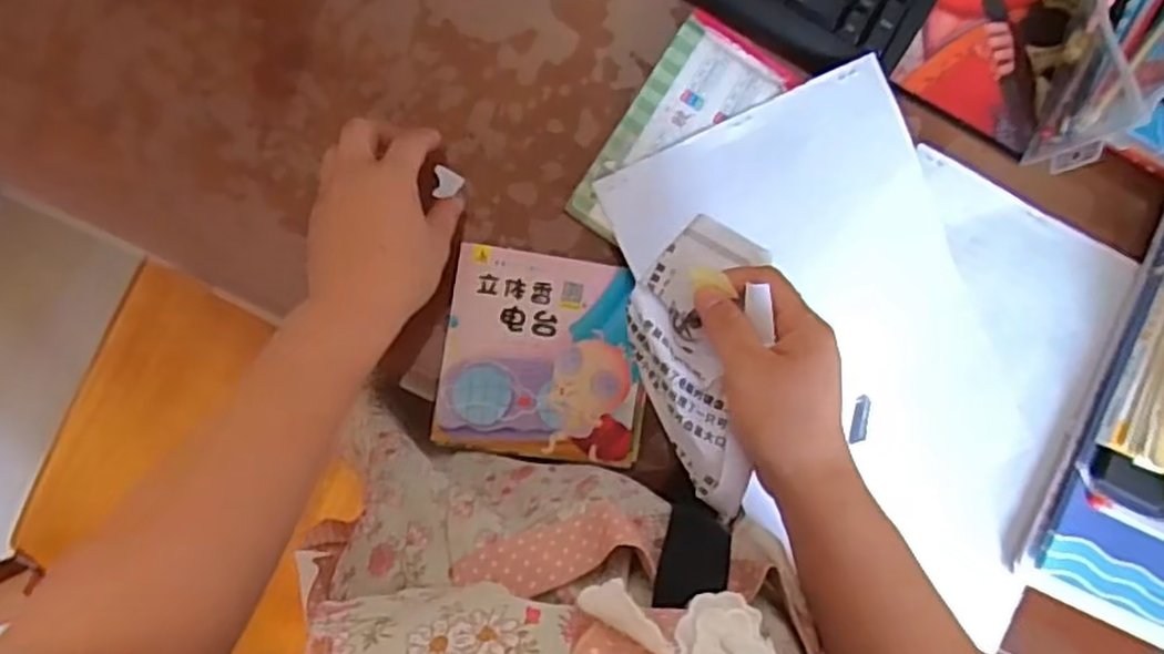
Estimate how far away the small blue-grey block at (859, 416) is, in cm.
54.0
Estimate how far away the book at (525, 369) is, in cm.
51.0
